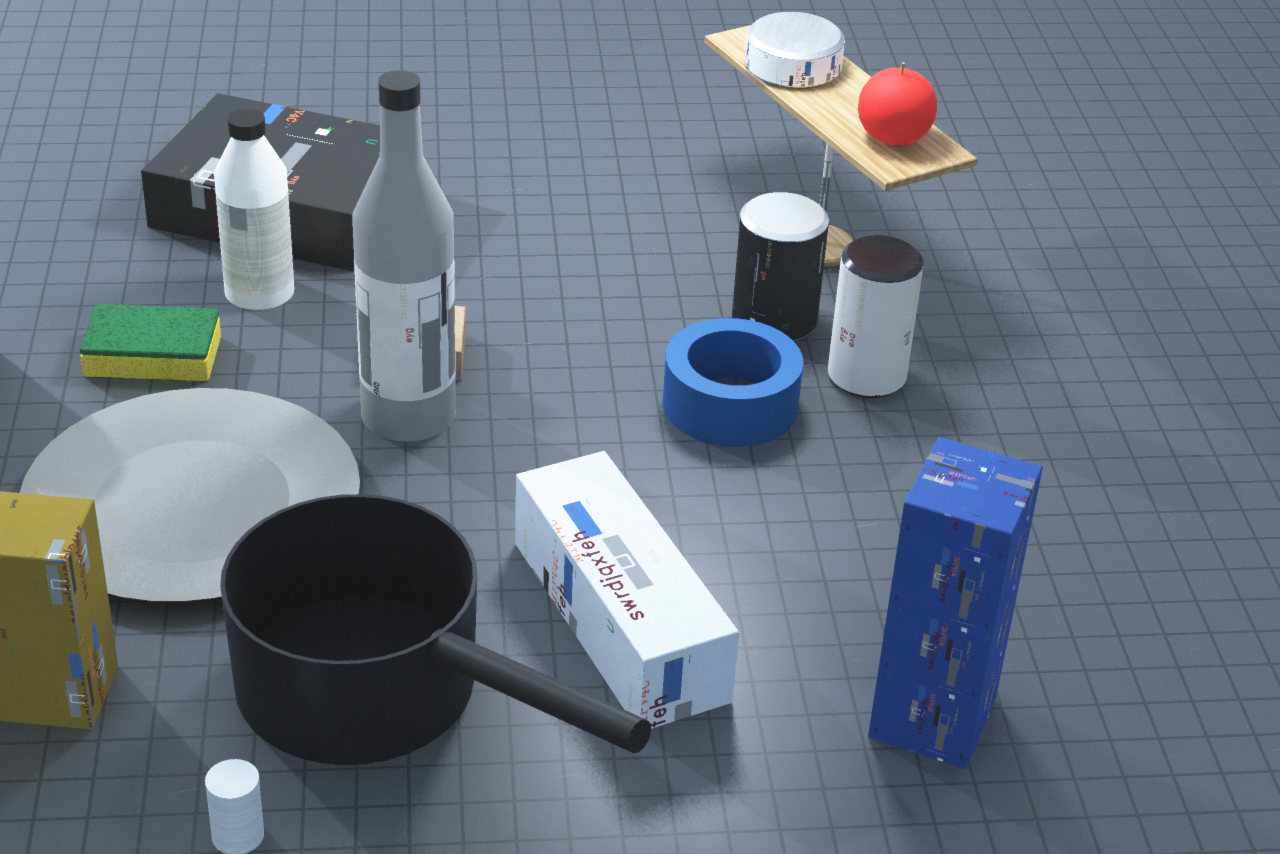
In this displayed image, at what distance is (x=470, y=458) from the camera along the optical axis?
168.6 centimetres

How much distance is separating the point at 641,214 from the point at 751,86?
27.7 cm

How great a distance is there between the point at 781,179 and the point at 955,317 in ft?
0.861

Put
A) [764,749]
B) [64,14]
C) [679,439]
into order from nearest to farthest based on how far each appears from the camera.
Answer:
[764,749] < [679,439] < [64,14]

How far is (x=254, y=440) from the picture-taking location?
1.681 m

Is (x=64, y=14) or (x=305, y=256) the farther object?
(x=64, y=14)

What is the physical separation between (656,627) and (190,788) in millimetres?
324

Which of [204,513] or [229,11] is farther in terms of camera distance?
[229,11]

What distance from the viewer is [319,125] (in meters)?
1.966

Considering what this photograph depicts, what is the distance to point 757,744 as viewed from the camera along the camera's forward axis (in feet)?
4.770

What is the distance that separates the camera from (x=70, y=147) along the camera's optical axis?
80.00 inches

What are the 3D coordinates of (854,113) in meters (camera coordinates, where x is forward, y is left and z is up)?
(1.827, -0.183, 0.267)

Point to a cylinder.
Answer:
(234,806)

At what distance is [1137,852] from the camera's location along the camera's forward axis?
1.392m

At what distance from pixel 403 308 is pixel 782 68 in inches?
17.01

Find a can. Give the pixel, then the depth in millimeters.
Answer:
(794, 50), 1838 millimeters

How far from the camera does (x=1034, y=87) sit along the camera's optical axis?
2.210 meters

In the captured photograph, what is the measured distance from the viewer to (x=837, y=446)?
1718mm

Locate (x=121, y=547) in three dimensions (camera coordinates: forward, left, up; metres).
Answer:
(1.578, 0.382, -0.089)
